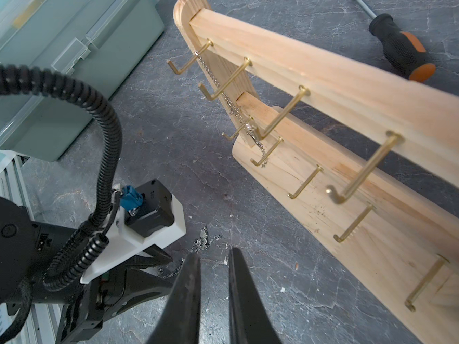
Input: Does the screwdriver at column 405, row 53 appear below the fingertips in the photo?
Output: no
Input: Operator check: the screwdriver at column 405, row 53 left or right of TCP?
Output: right
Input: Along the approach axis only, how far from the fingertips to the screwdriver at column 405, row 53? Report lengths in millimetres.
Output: 203
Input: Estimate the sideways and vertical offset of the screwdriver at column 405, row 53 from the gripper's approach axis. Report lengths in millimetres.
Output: right by 210 and up by 56
